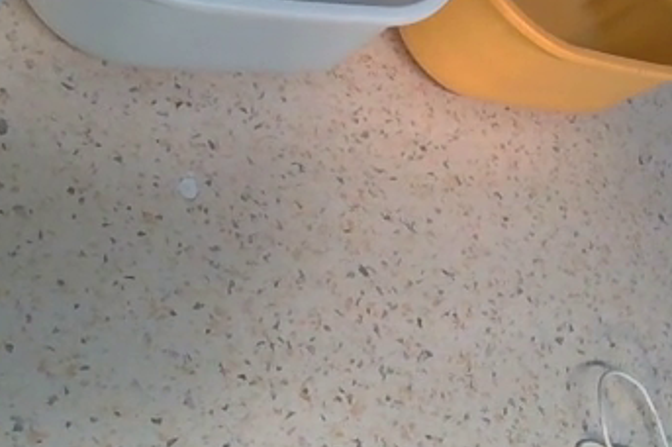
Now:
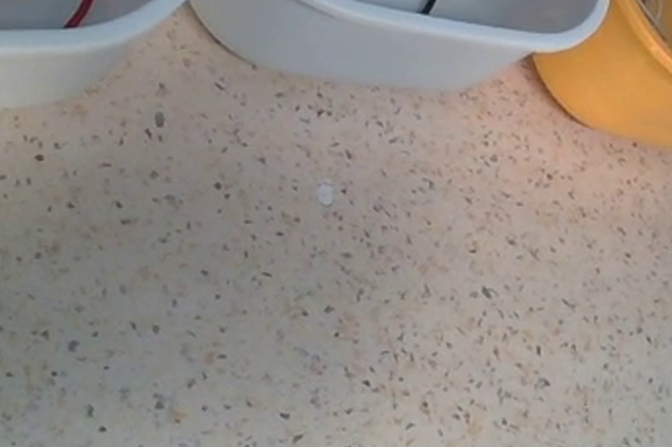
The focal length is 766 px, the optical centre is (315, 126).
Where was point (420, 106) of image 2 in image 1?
[285, 89]
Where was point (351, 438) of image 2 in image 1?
[229, 434]
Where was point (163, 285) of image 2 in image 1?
[15, 301]
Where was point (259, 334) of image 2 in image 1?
[124, 340]
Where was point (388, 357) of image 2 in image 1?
[264, 348]
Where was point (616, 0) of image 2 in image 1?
out of view
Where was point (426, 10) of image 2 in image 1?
out of view
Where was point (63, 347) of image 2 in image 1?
out of view
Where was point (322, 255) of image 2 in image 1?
[188, 251]
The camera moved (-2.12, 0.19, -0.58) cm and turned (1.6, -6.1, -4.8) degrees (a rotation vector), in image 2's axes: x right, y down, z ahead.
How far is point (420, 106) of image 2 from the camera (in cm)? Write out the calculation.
Match in image 1: (285, 89)
Lens distortion: small
With the camera's turn undone = (285, 89) rotated by (-1.6, 6.1, 4.8) degrees = (369, 111)
Disparity in x = 369 - 420 = -51 px
Pixels from centre = 369 - 315 = 54 px
Depth = (focal length * move right - pixels from centre * move ahead) / disparity = (766 * (-2.12) - 54 * (-0.58)) / (-51) = (-1623.92 - (-31.32)) / (-51) = -1592.6 / (-51) = 31.2 cm
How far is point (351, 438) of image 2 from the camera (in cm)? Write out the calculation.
Match in image 1: (229, 434)
Lens distortion: small
With the camera's turn undone = (229, 434) rotated by (-1.6, 6.1, 4.8) degrees = (284, 452)
Disparity in x = 284 - 351 = -67 px
Pixels from centre = 284 - 315 = -31 px
Depth = (focal length * move right - pixels from centre * move ahead) / disparity = (766 * (-2.12) - (-31) * (-0.58)) / (-67) = (-1623.92 - 17.98) / (-67) = -1641.9 / (-67) = 24.5 cm
